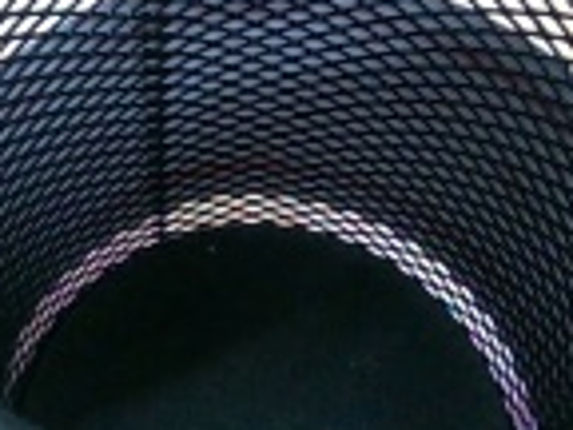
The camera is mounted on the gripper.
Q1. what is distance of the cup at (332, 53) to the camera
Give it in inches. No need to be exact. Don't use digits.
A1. five inches

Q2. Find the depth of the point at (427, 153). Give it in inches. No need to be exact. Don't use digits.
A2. five inches

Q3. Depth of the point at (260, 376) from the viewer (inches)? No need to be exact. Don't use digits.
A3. five inches

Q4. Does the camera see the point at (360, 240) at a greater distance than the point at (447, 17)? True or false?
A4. true

